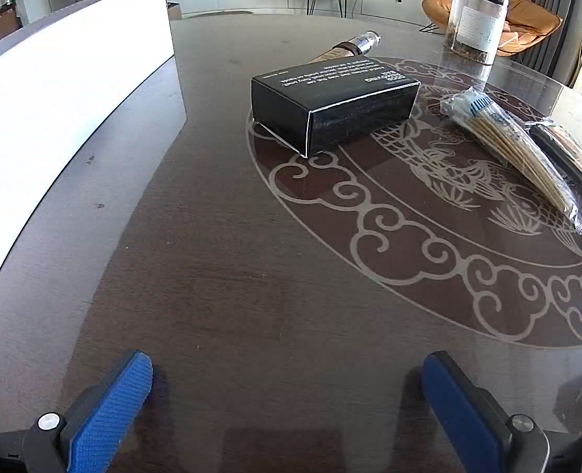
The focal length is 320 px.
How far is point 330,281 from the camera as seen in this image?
13.8 centimetres

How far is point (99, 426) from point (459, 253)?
0.549 ft

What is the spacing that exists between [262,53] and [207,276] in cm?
28.4

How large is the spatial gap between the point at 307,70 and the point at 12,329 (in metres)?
0.237

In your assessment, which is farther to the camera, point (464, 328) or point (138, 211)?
point (138, 211)

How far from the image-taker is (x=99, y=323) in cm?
12.2

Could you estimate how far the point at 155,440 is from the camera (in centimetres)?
9.4

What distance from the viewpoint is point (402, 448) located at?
0.094 meters

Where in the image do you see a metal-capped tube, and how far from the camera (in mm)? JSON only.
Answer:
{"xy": [348, 45], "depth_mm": 278}

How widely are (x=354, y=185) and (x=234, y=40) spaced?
0.304 metres

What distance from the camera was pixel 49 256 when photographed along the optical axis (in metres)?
0.145

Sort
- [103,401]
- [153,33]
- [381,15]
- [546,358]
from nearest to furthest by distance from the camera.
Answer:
[103,401] < [546,358] < [153,33] < [381,15]

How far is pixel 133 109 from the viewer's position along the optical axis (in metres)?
0.243

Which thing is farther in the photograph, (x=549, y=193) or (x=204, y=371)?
(x=549, y=193)

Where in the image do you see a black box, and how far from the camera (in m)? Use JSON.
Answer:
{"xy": [335, 107], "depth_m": 0.169}

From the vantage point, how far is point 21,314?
122mm

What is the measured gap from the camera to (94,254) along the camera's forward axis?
0.480 ft

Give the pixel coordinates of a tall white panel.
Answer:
(6, 133)

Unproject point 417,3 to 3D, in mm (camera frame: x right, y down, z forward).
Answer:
(1029, -1919, 1965)

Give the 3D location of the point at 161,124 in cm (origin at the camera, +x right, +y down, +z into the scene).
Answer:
(-9.8, -8.7, 22.2)
